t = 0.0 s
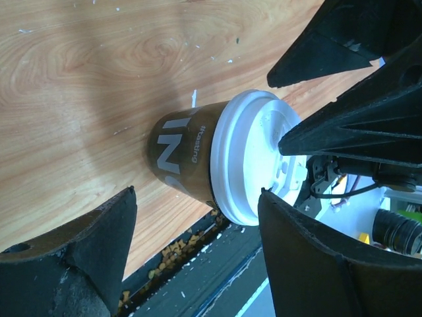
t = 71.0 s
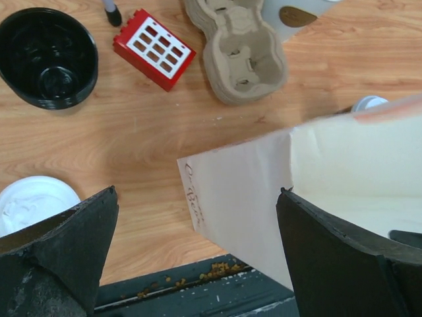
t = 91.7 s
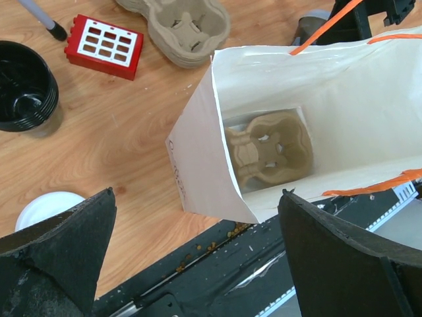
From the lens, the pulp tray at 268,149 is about 0.48m away.
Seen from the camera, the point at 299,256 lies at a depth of 0.12m.
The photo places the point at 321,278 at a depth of 0.10m.
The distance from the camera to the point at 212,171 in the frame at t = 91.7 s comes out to 0.22m.
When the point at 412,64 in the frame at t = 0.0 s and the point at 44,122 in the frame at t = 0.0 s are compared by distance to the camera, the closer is the point at 412,64 in the frame at t = 0.0 s.
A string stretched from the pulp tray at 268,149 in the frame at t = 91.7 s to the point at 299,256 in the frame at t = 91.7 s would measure 0.37m.
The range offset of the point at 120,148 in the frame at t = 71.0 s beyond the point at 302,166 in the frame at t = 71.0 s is 0.22m.
